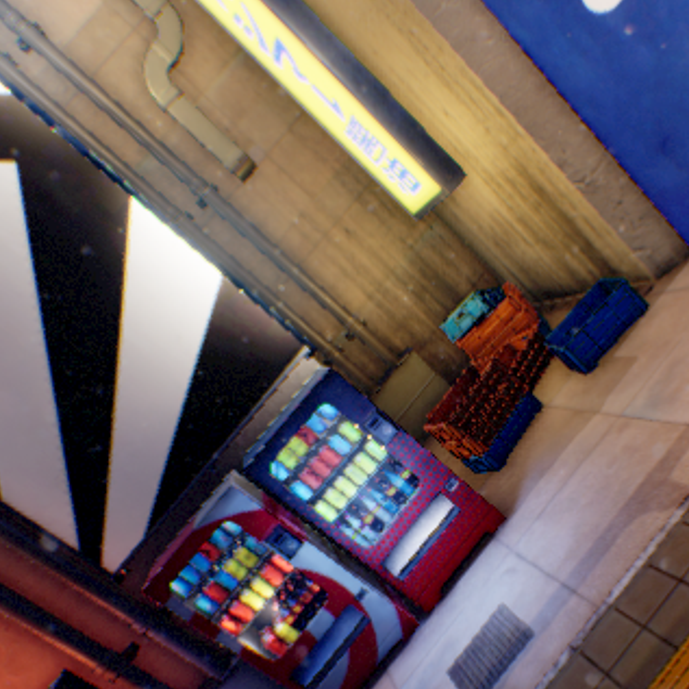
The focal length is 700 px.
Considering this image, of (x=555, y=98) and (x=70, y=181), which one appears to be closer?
(x=70, y=181)

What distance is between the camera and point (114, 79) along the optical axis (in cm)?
1006

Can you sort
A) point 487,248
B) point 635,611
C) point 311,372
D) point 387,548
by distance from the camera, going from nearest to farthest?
1. point 635,611
2. point 387,548
3. point 311,372
4. point 487,248

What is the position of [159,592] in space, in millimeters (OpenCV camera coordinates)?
(-1458, 2001, 5555)

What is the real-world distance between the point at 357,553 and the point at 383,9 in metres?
5.12

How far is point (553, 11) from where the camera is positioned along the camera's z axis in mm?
6284

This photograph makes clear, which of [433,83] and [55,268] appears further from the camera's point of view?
[433,83]

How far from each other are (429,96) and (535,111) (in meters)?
1.43

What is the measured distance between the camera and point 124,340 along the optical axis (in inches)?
248

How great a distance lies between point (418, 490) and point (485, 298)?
11.1 feet

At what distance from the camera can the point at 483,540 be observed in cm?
610

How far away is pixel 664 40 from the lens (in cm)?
604

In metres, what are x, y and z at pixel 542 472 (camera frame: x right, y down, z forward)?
(1.83, 1.18, 6.12)

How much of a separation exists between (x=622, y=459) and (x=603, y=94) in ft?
10.8

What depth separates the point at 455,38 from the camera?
691cm

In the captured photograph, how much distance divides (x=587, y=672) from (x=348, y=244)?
7572 millimetres

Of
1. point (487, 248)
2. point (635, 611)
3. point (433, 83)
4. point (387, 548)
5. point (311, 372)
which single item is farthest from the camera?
point (487, 248)

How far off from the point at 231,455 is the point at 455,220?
17.0 feet

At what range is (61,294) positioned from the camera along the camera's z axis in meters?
6.24

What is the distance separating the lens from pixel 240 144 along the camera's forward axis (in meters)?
10.2

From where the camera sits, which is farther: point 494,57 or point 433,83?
point 433,83

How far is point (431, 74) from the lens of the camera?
24.9 feet

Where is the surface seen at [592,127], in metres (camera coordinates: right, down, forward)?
(2.29, -1.92, 6.56)
